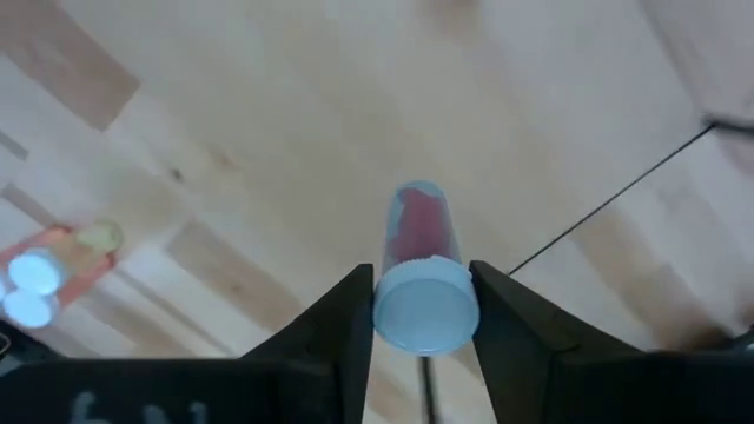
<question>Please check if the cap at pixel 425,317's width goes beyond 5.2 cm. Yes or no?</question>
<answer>no</answer>
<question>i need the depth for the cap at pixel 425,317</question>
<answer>9 cm</answer>
